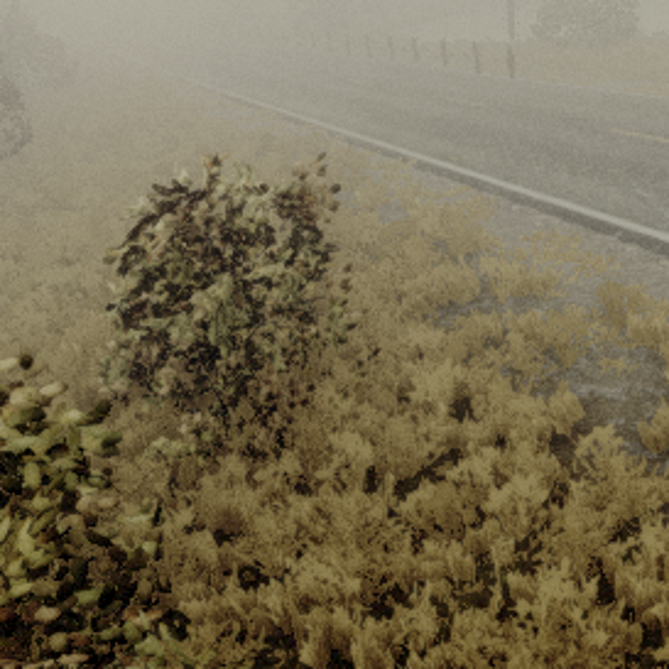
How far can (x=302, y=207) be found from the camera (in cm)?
717

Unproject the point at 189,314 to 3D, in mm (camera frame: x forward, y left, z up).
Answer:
(7061, 1175, 152)

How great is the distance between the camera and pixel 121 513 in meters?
6.42

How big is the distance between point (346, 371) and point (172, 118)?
69.2 feet

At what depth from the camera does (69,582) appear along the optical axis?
344 cm

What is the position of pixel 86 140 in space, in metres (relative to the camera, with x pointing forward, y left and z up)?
(23.22, 6.48, 5.21)

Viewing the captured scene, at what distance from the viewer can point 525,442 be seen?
6475 millimetres

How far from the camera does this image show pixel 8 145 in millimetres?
24907

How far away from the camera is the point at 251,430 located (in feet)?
24.0

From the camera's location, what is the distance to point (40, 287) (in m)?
12.8

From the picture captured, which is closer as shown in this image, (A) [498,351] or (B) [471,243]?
(A) [498,351]

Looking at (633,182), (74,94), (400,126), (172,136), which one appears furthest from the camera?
(74,94)

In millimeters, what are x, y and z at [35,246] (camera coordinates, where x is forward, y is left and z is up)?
(14656, 4948, 1466)

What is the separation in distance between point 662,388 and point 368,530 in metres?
3.34

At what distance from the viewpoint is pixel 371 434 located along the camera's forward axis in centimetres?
682

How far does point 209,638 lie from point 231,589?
701 millimetres

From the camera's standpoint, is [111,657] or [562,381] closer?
[111,657]

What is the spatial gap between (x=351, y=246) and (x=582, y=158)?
5452 millimetres

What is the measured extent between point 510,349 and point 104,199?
11.2 m

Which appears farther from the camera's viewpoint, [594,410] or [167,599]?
[594,410]

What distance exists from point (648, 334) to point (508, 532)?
3261 mm

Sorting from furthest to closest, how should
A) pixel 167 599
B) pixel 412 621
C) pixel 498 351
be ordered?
pixel 498 351, pixel 167 599, pixel 412 621

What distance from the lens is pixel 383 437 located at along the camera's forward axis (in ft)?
22.3
